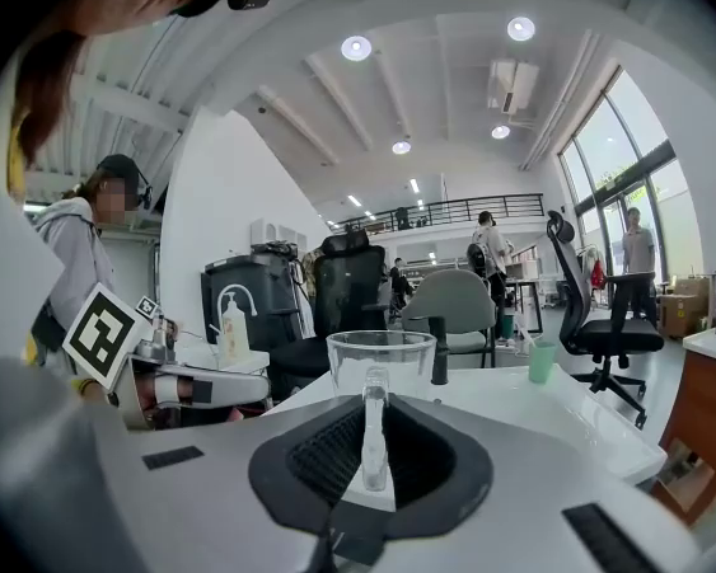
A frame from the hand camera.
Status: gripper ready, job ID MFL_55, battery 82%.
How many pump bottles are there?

There is one pump bottle.

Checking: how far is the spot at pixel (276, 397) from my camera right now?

approx. 42.3 inches

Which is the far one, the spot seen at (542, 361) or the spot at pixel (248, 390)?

the spot seen at (542, 361)

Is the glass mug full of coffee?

No, it looks empty.

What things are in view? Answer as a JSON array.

["glass mug", "pump bottle", "light green cup", "office chairs", "white table", "people", "square black-and-white markers", "ceiling lights", "windows", "cardboard boxes"]

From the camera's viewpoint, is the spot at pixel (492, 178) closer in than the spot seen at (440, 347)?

no

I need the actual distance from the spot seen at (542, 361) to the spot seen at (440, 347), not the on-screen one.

approx. 9.8 inches

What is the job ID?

The job ID is MFL_55.

